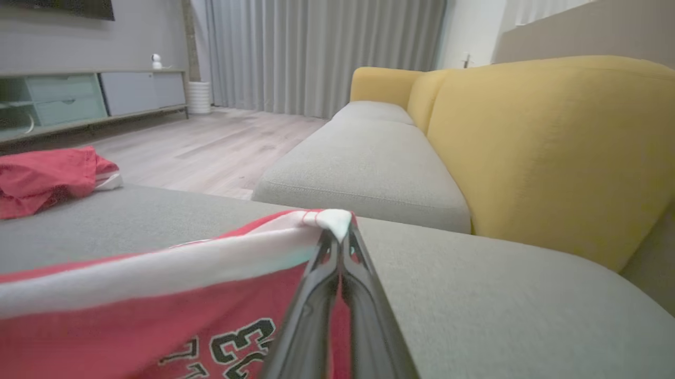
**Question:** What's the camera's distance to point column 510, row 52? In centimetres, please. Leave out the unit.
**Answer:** 131.4

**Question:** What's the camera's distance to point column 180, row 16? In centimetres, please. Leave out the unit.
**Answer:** 292.6

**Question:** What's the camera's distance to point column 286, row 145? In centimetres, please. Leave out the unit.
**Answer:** 224.0

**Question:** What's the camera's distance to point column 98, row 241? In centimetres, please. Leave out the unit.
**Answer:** 31.7

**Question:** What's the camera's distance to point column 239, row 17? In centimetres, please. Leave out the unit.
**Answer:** 332.5

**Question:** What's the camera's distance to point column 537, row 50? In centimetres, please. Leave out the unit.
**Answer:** 106.2

